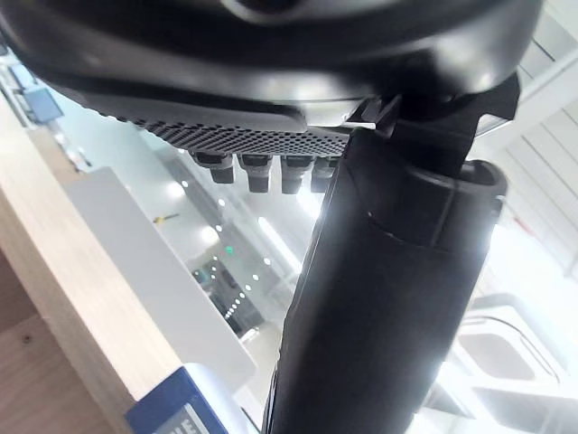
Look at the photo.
distance from the surface at <312, 147> to the surface at <17, 230>? Reply in plain English. I'd say 21.4 cm.
What's the z-distance of the surface at <225, 399> from the camera? Reply in plain English. 17.1 cm or so.
How far do you reckon the surface at <145, 400> is from the surface at <149, 123>? Reply in plain English. Close to 14.3 cm.
I'd like to know the distance between the surface at <312, 143> and the surface at <225, 399>. Reply in plain English. That's roughly 16.5 cm.
Distance of the surface at <312, 147> from the lens? Reply in plain English. Roughly 9.4 cm.
How far is the surface at <145, 400> from where the picture was taken? Reply in plain English. The surface at <145, 400> sits about 14.0 cm away.
Compute the depth of the surface at <149, 123> in camera coordinates. Reply in plain English. 6.2 cm, roughly.
